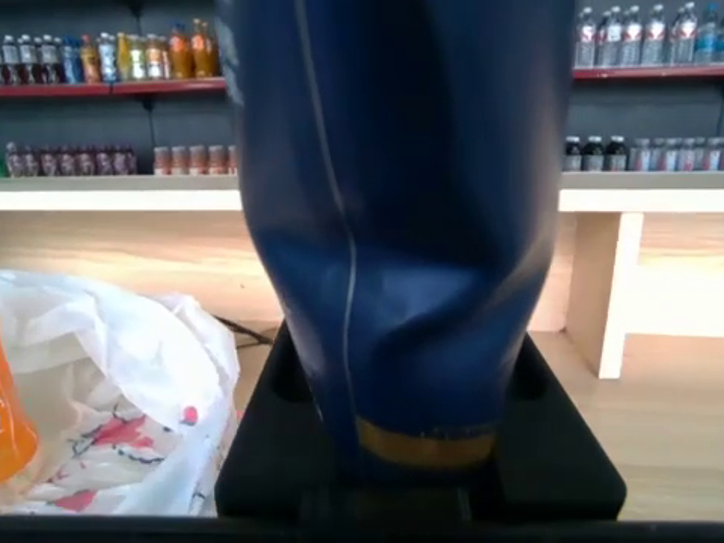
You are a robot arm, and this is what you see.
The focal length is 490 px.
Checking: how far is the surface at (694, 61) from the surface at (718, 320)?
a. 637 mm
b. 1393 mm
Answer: b
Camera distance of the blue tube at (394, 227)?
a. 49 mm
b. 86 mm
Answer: a
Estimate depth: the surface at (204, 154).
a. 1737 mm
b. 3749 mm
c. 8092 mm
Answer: a
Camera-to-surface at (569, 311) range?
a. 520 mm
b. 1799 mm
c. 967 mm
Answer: a
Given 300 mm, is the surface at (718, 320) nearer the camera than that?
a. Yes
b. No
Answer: b
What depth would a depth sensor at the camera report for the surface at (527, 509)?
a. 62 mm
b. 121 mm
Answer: a
